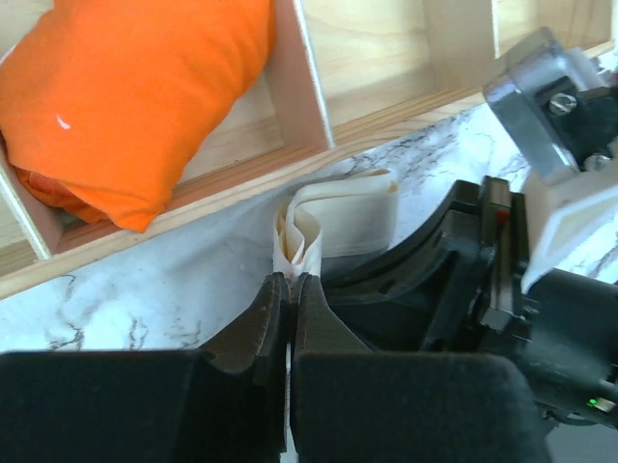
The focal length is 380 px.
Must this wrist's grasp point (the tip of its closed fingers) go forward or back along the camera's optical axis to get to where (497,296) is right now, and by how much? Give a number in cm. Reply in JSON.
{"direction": "back", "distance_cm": 2.9}

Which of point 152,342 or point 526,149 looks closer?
point 526,149

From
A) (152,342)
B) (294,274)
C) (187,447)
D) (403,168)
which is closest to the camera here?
(187,447)

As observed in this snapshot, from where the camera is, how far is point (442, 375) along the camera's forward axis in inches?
1.29

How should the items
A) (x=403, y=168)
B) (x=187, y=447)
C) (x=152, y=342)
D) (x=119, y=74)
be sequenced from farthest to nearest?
(x=403, y=168) > (x=152, y=342) > (x=119, y=74) > (x=187, y=447)

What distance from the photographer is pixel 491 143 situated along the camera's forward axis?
280 millimetres

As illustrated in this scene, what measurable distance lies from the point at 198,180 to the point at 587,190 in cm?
14.7

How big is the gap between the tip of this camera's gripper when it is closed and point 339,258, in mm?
74

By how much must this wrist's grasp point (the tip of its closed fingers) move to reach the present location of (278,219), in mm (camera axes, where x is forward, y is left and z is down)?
(34, 9, -27)

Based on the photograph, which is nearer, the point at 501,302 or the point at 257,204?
the point at 501,302

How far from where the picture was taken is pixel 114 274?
17.7 centimetres

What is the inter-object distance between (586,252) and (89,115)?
0.46 meters

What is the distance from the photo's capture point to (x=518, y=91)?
0.11m

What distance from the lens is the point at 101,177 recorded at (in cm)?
11.5

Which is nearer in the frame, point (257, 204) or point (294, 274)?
point (294, 274)

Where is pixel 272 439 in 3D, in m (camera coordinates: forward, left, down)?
(0.075, 0.008, 0.040)

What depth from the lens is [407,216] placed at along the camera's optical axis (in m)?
0.26

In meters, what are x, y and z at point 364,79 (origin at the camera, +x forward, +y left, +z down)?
(0.211, -0.029, -0.088)

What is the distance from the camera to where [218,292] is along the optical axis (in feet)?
0.67

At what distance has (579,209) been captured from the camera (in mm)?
115

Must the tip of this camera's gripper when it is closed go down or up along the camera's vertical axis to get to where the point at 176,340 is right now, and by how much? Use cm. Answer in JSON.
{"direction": "down", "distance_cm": 3.7}

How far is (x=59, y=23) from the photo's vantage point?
11.2cm

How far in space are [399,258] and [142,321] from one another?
130 mm

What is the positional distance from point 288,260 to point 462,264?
2.60 inches

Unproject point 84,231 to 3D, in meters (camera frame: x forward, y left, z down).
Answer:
(0.138, 0.084, -0.002)

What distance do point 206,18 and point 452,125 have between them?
0.615ft

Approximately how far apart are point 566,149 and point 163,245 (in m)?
0.17
